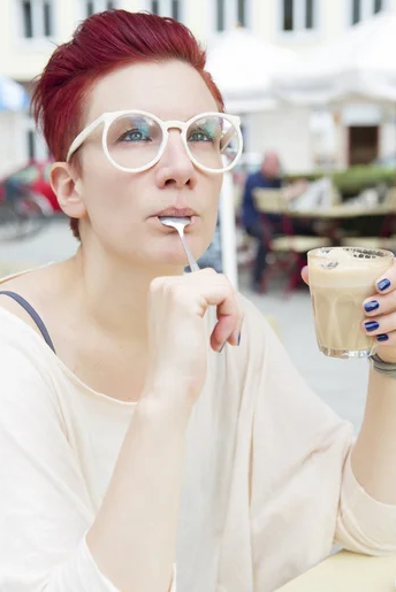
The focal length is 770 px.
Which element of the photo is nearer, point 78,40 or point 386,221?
point 78,40

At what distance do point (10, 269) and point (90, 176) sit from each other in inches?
77.9

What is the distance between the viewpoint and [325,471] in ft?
4.92

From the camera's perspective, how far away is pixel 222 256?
4.51 metres

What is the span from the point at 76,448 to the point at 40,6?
26098 mm

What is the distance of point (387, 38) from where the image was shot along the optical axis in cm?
756

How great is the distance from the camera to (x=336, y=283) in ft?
4.08

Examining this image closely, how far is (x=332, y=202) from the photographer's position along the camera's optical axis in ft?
30.9

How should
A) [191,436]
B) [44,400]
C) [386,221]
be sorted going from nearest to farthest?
1. [44,400]
2. [191,436]
3. [386,221]

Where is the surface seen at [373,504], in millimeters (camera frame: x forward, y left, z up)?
(1411, -323, -383)

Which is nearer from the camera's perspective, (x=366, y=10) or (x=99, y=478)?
(x=99, y=478)

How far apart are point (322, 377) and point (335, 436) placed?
4.25 metres

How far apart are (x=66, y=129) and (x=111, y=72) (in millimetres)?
131

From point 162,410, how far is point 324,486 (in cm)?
59

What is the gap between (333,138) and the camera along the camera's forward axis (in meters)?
25.6

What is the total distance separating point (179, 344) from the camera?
1033mm

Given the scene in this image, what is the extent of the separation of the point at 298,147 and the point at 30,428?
24903 mm

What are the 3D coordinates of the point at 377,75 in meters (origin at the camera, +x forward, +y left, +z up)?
(7.31, -1.68, 2.08)

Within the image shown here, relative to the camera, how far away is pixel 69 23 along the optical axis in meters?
24.9

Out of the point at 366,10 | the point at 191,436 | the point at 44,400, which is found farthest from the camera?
the point at 366,10

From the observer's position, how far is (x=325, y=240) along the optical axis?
9271 millimetres

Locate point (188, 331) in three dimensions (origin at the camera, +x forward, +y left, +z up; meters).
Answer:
(1.03, 0.01, -0.05)

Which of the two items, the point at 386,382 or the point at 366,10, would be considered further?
the point at 366,10
